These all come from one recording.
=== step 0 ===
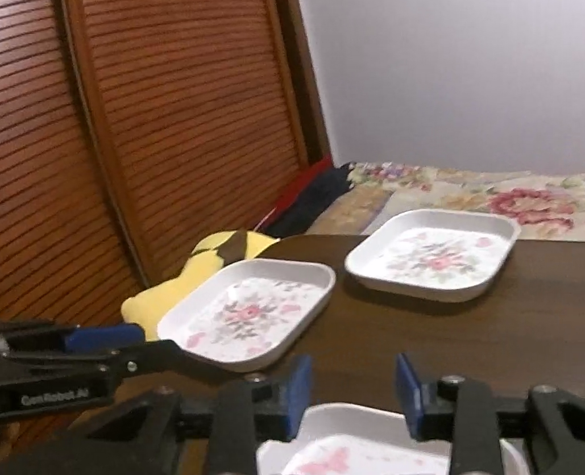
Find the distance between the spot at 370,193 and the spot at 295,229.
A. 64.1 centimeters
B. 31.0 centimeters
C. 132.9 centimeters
B.
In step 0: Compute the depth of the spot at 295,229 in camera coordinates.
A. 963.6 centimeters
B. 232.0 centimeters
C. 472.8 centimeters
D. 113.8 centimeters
D.
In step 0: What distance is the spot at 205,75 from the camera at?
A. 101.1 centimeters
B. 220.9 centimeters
A.
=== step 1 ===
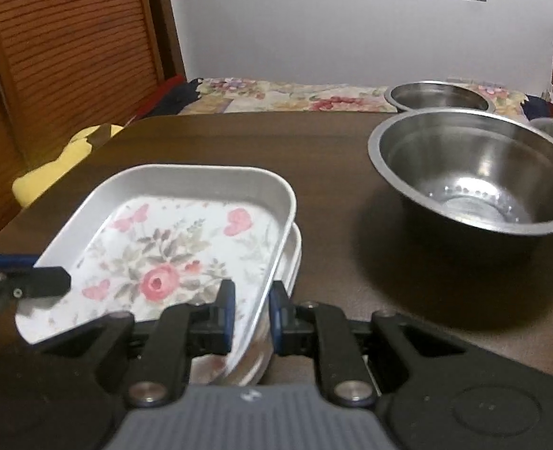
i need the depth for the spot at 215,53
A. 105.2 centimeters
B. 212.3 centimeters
B.
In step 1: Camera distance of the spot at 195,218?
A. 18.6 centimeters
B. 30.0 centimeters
A.
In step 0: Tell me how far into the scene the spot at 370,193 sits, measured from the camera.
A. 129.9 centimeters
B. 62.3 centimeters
A.
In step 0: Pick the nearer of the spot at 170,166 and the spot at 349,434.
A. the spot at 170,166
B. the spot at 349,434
B.
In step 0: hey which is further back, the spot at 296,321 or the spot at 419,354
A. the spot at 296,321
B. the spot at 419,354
A.
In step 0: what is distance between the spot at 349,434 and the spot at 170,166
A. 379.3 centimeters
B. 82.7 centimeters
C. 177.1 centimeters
B.
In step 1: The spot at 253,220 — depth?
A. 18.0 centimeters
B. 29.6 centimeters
A.
